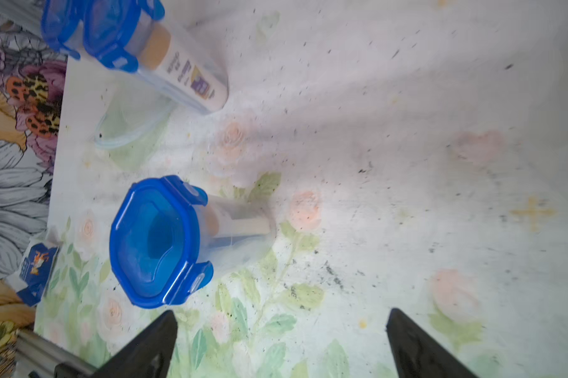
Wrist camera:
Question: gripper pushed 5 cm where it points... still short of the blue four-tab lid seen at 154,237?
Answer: Yes.

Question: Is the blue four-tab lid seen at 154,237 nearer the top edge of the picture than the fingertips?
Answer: Yes.

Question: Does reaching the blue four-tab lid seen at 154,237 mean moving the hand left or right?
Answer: Left.

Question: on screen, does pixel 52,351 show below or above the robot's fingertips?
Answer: Below.

